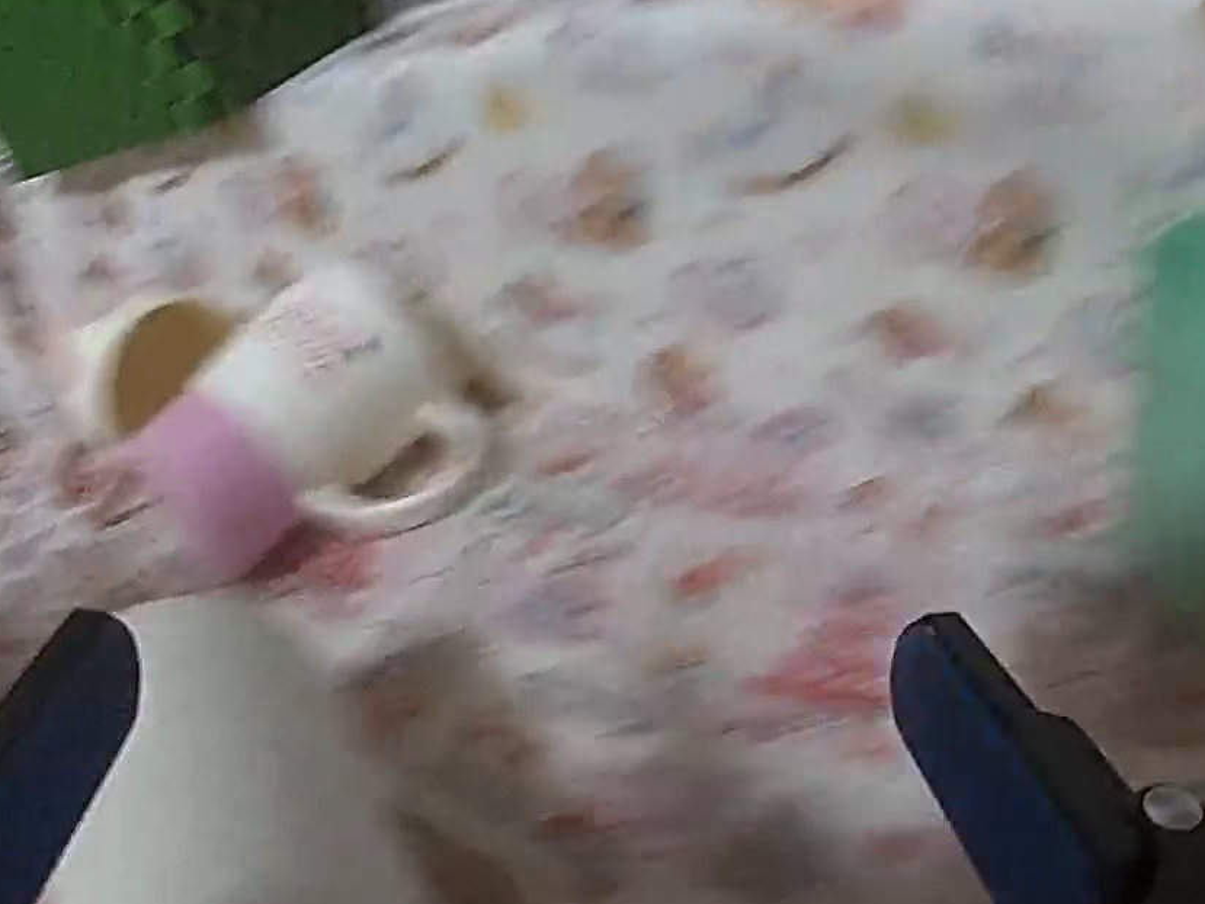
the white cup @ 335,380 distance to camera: 30.6 cm.
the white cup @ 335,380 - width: 11.7 cm.
